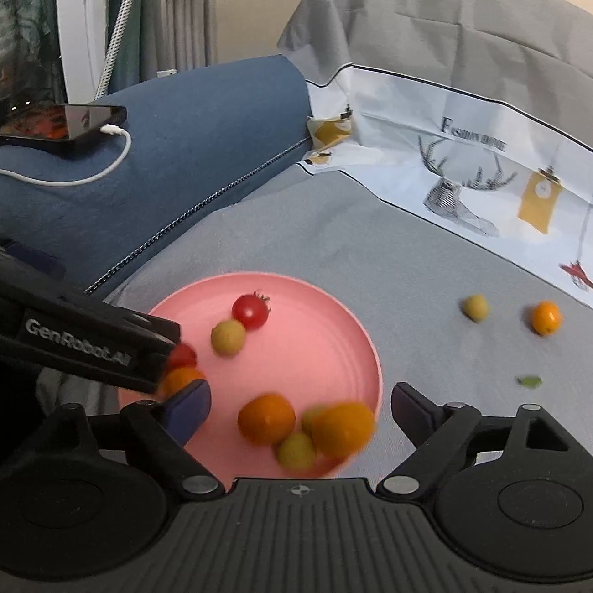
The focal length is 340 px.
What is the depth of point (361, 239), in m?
0.400
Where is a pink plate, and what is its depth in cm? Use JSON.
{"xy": [310, 353], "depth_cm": 27.8}
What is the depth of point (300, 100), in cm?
46.2
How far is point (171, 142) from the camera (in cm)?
29.4
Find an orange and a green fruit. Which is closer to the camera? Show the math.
Orange: at (267, 417), depth ≈ 21.1 cm
Green fruit: at (230, 334), depth ≈ 26.5 cm
Comparison: 21.1 < 26.5
Closer to the camera: orange
